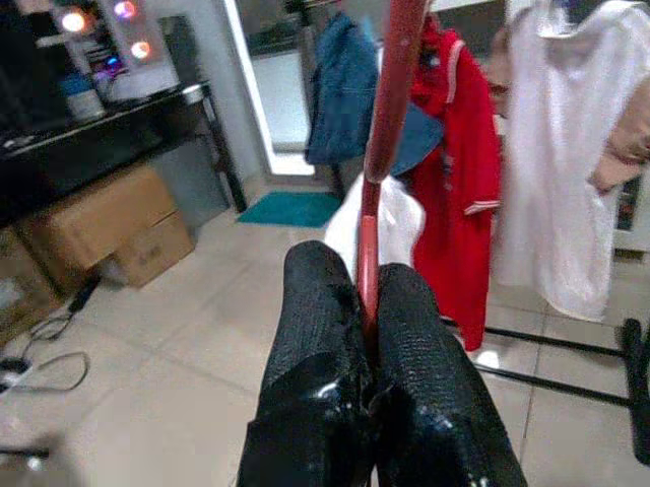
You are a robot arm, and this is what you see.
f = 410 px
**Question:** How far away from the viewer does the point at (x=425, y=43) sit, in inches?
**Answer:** It's 28.0 in away.

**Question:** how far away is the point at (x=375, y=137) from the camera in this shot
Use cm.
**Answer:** Depth: 8.5 cm.

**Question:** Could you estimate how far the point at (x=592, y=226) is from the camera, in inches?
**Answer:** Looks like 26.3 in.

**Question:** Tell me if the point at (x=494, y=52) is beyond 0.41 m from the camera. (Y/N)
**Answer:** Y.

